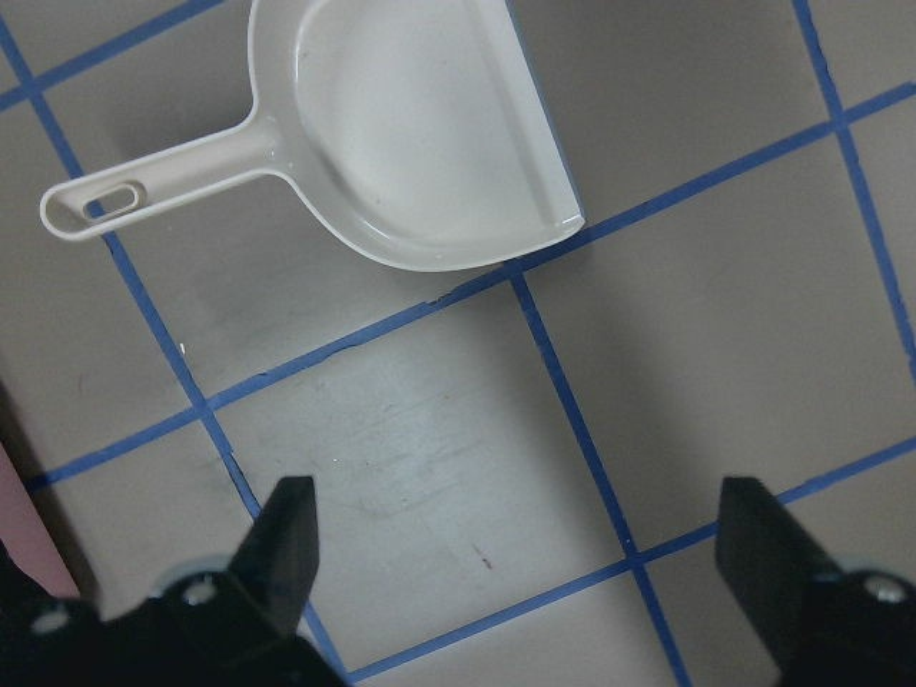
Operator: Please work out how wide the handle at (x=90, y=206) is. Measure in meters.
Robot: around 0.037 m
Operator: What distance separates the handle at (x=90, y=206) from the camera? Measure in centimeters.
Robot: around 45.1 cm
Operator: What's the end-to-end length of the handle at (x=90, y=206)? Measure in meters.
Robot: around 0.153 m
